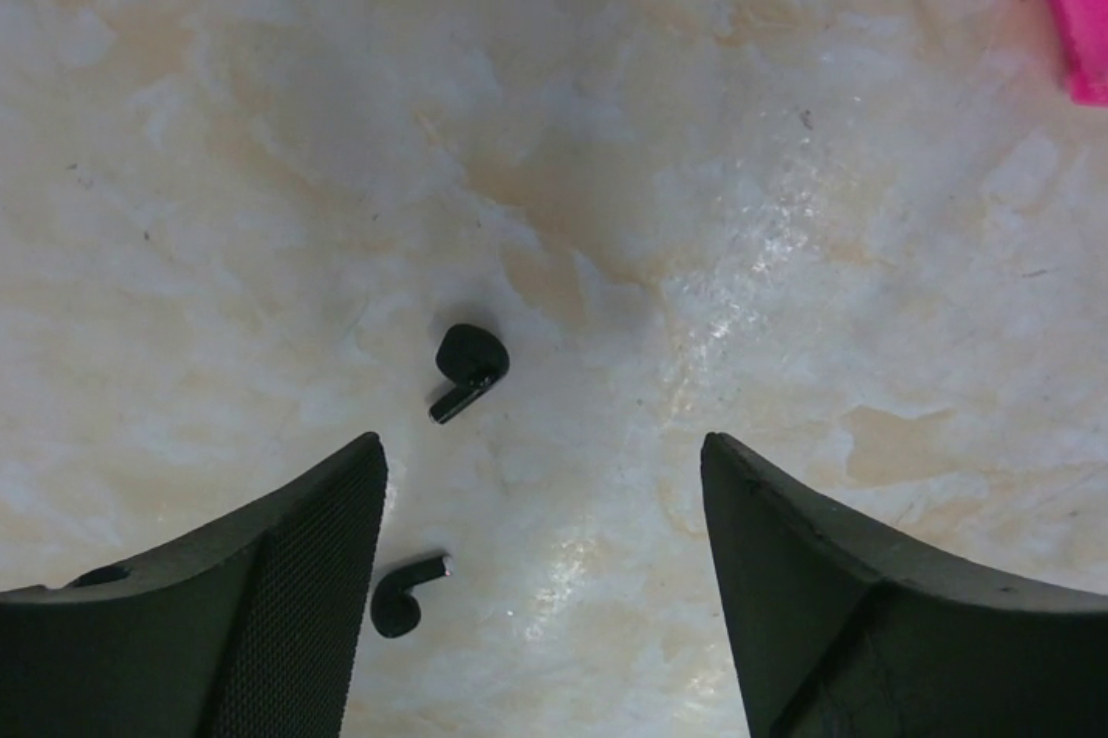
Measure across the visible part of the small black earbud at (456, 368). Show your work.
True size ≈ 1.6 cm
Endpoints: (439, 348), (479, 395)
Size in pixels = √((479 - 439)² + (395 - 348)²) = 62 px
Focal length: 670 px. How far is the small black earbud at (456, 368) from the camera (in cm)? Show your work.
Distance from the camera = focal length · true size / size in pixels = 670 · 1.6 / 62 = 17.3 cm
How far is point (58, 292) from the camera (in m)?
0.163
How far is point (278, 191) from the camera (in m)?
0.152
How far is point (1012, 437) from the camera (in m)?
0.192
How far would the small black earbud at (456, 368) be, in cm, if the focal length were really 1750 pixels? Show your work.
Distance from the camera = focal length · true size / size in pixels = 1750 · 1.6 / 62 = 45.2 cm
